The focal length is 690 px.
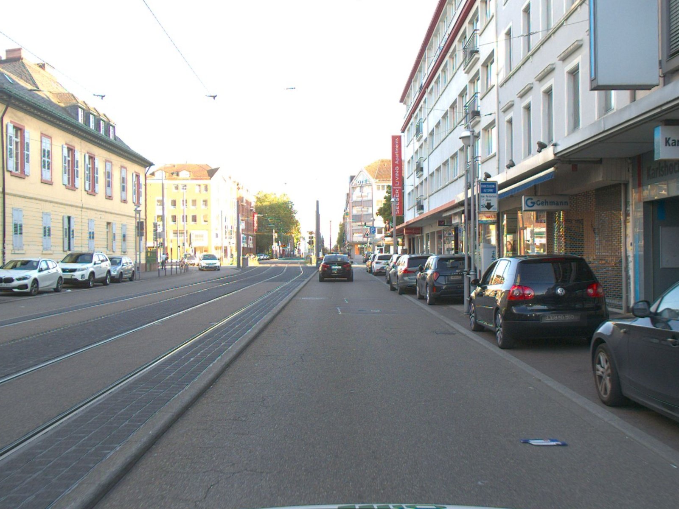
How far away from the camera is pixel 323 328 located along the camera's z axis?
47.2 feet

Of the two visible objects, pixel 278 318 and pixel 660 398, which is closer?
pixel 660 398

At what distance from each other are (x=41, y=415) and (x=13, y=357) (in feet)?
13.5

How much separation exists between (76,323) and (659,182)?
41.6 ft

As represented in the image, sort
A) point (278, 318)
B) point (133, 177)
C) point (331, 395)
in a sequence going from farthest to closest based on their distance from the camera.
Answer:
point (133, 177)
point (278, 318)
point (331, 395)

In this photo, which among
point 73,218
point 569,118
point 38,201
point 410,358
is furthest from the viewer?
point 73,218

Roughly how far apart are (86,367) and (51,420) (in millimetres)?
2967

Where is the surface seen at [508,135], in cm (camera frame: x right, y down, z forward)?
(673, -451, 2708)

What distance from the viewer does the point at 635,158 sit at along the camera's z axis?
15162 millimetres

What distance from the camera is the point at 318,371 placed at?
8996 millimetres

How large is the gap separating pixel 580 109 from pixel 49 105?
1384 inches

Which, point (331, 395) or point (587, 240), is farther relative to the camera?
point (587, 240)

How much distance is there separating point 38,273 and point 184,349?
20847 millimetres

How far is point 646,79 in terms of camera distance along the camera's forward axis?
533 inches

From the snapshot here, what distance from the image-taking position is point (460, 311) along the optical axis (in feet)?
58.6

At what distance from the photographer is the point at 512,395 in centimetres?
753

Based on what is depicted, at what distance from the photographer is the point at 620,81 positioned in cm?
1352

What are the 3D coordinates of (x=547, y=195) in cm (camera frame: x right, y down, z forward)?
(596, -161, 1946)

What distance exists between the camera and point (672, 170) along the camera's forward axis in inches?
529

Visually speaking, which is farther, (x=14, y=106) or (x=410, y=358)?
(x=14, y=106)

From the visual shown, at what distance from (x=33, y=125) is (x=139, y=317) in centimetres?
2538

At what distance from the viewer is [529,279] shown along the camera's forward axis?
416 inches

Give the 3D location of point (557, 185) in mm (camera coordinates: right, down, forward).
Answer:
(5990, -1811, 18682)
